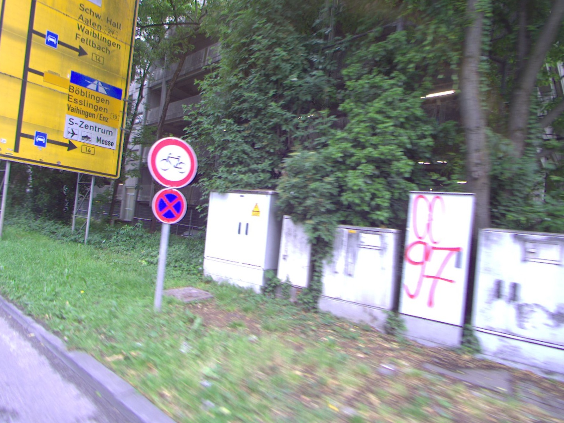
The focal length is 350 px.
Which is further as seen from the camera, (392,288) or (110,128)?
(110,128)

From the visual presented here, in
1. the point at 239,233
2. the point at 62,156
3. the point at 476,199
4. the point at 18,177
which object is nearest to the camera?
the point at 476,199

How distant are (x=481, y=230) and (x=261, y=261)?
3470 mm

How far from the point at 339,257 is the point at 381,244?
69 centimetres

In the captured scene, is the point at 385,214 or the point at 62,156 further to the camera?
the point at 62,156

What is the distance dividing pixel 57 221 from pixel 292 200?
11616mm

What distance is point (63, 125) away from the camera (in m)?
9.74

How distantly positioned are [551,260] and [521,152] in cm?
185

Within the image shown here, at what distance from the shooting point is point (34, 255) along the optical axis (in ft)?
21.6

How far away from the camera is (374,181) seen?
19.1ft

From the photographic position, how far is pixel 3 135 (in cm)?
878

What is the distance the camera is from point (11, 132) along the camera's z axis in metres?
8.90

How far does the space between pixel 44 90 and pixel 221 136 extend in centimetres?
554

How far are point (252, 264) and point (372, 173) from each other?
2.64 meters

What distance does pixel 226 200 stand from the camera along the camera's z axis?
22.0 feet

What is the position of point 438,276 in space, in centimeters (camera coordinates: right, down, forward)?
(208, 83, 453)

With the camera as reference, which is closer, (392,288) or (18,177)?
(392,288)

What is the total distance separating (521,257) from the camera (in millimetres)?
4077

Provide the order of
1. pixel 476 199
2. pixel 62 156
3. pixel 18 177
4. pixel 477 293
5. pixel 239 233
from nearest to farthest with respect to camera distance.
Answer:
pixel 477 293 → pixel 476 199 → pixel 239 233 → pixel 62 156 → pixel 18 177

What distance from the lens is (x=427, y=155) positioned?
5472 mm

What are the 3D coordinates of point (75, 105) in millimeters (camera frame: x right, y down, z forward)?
(-5737, -2840, 9921)

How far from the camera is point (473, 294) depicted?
5033 mm

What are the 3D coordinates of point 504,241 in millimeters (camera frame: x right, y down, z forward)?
(2735, 356, 4183)
